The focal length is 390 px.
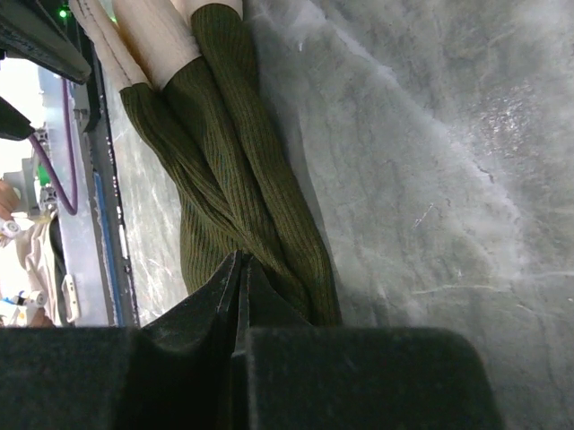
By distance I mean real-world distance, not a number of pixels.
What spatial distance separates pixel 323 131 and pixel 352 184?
0.064ft

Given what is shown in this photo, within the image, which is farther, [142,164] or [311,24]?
[142,164]

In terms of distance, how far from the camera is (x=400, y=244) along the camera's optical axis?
102 millimetres

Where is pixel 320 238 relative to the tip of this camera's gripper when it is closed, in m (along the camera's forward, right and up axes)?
(-0.024, 0.028, 0.010)

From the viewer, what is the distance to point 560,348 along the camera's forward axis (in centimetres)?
7.6

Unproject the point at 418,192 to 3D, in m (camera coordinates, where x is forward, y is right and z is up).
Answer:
(0.096, 0.031, 0.006)

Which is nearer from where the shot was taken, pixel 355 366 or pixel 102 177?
pixel 355 366

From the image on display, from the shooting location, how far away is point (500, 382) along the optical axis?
8.6cm

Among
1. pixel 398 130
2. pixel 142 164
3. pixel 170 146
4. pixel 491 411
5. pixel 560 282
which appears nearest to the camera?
pixel 491 411

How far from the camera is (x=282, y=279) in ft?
0.41

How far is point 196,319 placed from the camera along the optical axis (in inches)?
3.22

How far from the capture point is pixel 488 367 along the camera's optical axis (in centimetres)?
8.7

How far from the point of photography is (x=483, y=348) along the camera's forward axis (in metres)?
0.09

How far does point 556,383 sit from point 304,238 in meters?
0.07

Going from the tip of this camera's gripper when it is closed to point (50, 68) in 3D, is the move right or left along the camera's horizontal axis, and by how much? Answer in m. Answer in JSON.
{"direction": "left", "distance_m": 0.068}

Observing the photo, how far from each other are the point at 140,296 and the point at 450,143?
29.0 centimetres

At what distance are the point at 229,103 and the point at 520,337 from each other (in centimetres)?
10.3

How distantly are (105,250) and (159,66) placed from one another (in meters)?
0.30

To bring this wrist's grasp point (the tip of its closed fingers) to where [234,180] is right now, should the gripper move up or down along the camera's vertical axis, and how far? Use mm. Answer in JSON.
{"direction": "up", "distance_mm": 30}

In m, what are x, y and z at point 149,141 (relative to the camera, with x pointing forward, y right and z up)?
(0.146, -0.053, 0.028)

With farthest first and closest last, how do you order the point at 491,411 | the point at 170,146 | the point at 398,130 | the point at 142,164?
1. the point at 142,164
2. the point at 170,146
3. the point at 398,130
4. the point at 491,411

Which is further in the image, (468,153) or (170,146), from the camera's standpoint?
(170,146)

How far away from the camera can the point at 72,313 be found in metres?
0.68

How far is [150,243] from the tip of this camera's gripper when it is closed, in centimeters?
15.2

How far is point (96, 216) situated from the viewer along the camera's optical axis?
1.323ft

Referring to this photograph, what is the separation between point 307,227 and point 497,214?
0.183 feet

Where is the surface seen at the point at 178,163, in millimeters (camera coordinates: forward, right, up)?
(148, -42, 20)
